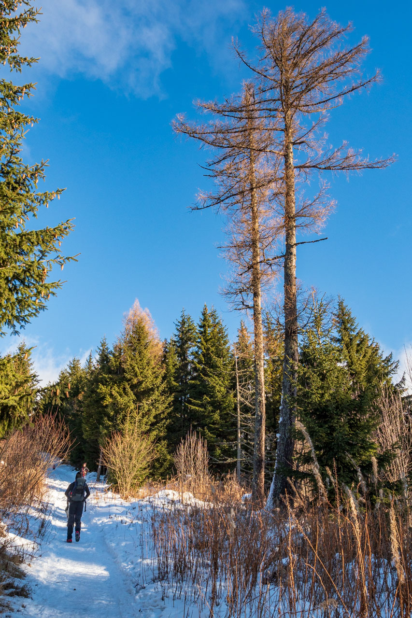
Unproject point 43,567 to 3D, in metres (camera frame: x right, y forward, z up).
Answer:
(-2.57, 5.52, -4.09)

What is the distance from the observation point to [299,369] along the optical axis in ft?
23.1

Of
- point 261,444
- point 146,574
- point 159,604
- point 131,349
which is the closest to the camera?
point 159,604

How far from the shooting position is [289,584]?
9.14 ft

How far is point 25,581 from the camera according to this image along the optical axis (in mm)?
4723

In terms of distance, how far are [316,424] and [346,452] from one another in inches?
26.1

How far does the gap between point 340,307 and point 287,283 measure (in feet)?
41.3

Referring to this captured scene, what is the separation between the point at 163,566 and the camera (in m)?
4.84

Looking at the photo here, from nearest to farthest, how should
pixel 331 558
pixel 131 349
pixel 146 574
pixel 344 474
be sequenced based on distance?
pixel 331 558 → pixel 146 574 → pixel 344 474 → pixel 131 349

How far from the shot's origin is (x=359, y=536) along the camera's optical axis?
2.15 meters

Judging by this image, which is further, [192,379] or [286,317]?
[192,379]

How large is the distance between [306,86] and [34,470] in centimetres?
1315

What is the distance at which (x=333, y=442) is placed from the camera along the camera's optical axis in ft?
20.5

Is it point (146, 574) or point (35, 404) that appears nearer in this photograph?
point (146, 574)

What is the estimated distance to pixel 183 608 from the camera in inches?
146

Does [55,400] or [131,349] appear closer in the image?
[55,400]

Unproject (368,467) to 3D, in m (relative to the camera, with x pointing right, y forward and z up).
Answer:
(2.90, 6.23, -2.83)

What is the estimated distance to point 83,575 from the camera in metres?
5.50

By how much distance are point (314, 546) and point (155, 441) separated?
19.7 m

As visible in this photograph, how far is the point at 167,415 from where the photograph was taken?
24.6m

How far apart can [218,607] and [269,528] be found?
3.19ft

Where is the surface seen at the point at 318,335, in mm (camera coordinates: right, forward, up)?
(2411, 7496, -566)

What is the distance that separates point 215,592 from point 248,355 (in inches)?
399
